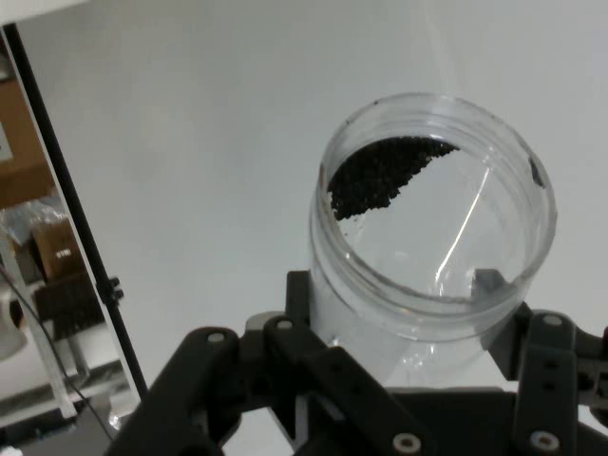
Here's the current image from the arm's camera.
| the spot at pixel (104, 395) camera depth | 318.7 cm |
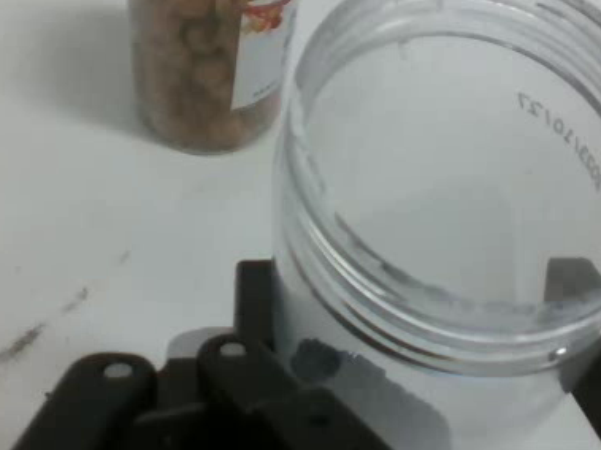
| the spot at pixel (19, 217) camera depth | 37.0 cm |
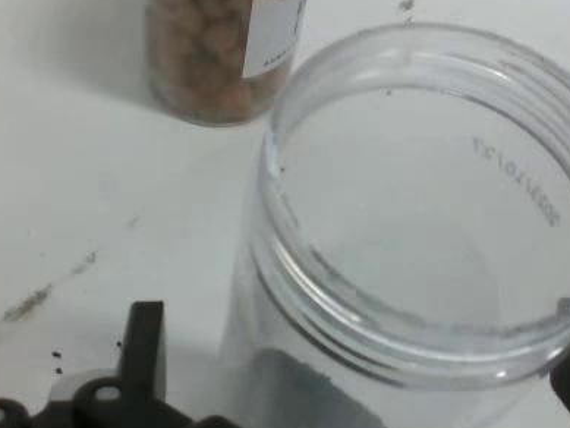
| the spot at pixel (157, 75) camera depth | 36.1 cm |
